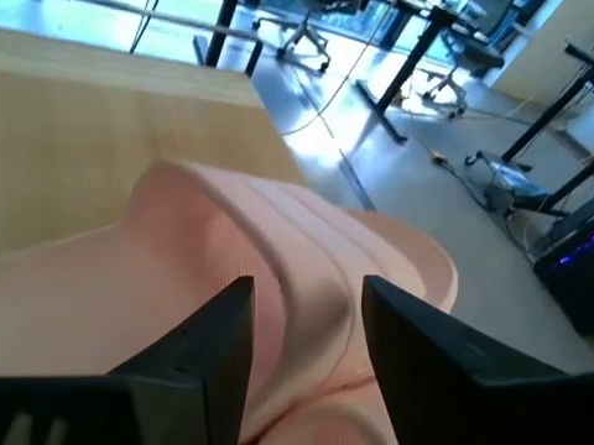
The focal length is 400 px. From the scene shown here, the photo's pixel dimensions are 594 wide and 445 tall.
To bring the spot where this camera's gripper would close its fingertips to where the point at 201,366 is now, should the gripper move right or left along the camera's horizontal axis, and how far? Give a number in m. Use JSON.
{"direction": "left", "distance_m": 0.020}

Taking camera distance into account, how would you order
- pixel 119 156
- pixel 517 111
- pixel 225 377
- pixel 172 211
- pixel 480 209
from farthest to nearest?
1. pixel 517 111
2. pixel 480 209
3. pixel 119 156
4. pixel 172 211
5. pixel 225 377

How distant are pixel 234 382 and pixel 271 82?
274.6 cm

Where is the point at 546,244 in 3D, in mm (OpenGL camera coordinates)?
(1556, -136, -2578)

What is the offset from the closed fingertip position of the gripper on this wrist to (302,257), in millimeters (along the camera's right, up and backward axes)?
(-4, 9, -4)

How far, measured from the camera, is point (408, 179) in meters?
2.550

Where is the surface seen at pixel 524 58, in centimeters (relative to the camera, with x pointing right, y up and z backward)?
(244.4, 177.0, -443.0)

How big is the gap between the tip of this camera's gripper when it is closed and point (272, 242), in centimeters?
1.8

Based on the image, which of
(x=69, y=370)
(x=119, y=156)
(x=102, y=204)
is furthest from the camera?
(x=119, y=156)

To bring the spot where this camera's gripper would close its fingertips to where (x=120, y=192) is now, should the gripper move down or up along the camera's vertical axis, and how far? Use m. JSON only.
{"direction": "up", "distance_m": 0.034}

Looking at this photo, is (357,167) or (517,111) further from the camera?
(517,111)

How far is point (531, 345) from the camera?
1955 mm

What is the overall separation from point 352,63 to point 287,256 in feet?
11.996

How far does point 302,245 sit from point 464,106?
403.2 centimetres

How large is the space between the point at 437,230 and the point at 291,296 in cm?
231.9

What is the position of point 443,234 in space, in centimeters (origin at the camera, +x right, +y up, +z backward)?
(81.9, -6.6, -229.6)

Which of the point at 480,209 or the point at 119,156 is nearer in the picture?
the point at 119,156

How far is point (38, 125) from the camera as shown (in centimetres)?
20.1

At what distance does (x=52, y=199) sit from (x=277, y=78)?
2735mm

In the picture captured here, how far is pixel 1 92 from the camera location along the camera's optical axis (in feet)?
0.675

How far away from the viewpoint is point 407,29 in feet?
12.919

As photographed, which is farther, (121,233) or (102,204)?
(102,204)

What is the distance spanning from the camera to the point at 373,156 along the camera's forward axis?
8.378ft

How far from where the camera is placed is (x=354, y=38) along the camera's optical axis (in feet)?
12.217

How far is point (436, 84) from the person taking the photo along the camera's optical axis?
151.07 inches

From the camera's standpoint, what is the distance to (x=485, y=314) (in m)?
1.962

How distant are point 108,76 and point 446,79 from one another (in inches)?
158.35
